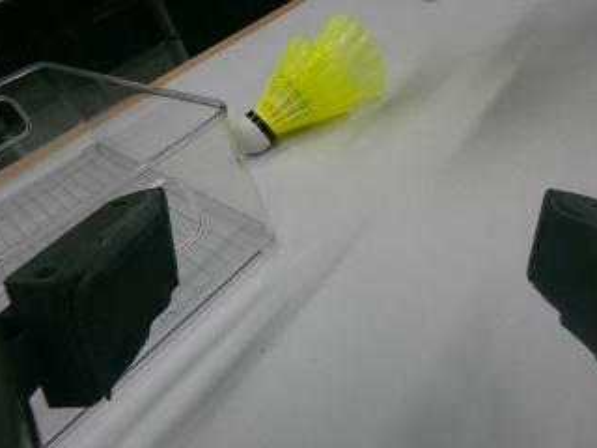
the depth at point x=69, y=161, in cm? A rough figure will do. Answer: About 36 cm from the camera.
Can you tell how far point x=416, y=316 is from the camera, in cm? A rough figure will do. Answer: Its depth is about 16 cm.
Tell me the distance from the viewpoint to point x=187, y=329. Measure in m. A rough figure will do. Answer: 0.19 m.
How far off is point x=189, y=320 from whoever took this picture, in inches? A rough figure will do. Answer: Approximately 8 in.
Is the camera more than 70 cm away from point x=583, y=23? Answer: no
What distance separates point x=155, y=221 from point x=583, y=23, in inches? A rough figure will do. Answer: They're about 15 in apart.
